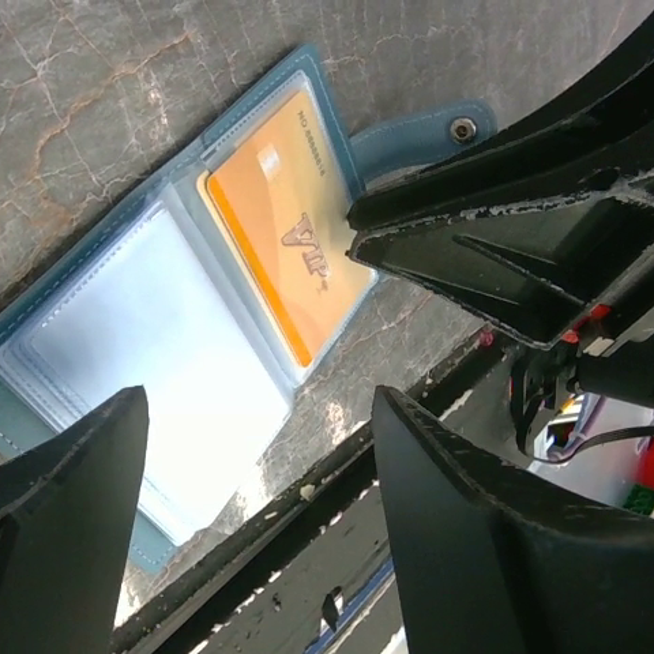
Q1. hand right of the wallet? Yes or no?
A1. yes

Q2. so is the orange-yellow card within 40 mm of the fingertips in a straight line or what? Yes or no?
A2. no

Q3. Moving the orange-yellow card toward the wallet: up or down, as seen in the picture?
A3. down

